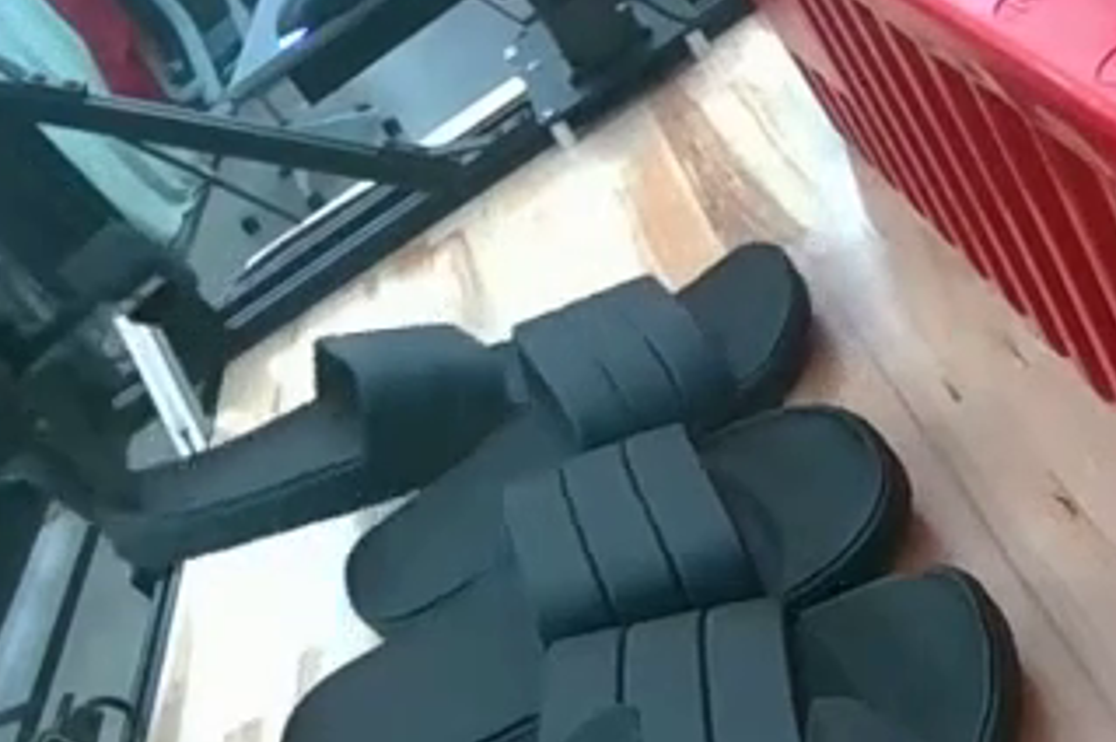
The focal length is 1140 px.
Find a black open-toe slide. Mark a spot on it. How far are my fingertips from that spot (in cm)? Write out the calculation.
Where the fingertips would meet: pixel (728, 737), depth ≈ 10.9 cm
Black open-toe slide: pixel (652, 358), depth ≈ 45.0 cm
Forward = object depth − fingertip depth = 45.0 − 10.9 = 34.1 cm
Right of the fingertips ≈ 0.3 cm
Down from the fingertips ≈ -9.2 cm
Total distance = √(forward² + right² + down²) = √(34.1² + 0.3² + (-9.2)²) = 35.3 cm
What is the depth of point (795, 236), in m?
0.553
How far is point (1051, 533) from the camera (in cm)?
36.3
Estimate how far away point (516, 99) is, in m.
0.821
